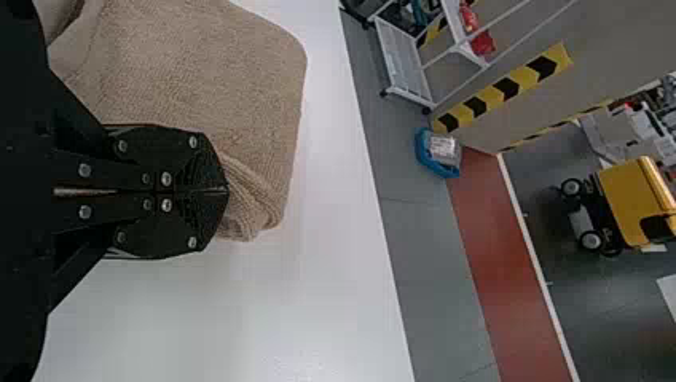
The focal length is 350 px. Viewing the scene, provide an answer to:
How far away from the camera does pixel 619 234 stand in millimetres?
3122

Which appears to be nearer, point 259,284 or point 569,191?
point 259,284

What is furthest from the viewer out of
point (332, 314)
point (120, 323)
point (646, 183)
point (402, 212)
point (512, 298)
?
point (646, 183)

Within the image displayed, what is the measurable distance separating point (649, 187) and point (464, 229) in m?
2.102

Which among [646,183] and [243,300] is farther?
[646,183]

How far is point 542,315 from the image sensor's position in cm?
225.7

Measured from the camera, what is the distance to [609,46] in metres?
1.633

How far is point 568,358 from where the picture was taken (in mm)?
2255

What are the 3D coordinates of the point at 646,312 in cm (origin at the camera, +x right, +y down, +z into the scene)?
(333.1, 135.6, 377.2)

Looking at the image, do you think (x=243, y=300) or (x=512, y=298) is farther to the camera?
(x=512, y=298)

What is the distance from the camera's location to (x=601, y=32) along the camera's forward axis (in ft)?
5.120

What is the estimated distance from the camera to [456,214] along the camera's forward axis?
203.7 cm

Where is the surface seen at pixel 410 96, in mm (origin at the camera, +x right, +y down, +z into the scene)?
(395, -548, 2029)

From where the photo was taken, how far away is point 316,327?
0.262 m

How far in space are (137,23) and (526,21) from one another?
208.4 cm

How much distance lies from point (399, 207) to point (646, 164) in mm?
2677

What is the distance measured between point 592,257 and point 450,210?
2.341 m

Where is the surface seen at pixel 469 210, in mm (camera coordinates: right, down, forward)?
(784, 133, 2144)

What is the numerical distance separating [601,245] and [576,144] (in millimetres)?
2016

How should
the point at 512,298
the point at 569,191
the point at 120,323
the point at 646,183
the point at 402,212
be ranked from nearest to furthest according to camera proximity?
the point at 120,323
the point at 402,212
the point at 512,298
the point at 646,183
the point at 569,191

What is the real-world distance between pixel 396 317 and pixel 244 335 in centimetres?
14.7

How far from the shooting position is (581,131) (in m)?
5.110

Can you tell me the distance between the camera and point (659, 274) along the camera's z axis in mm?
4849
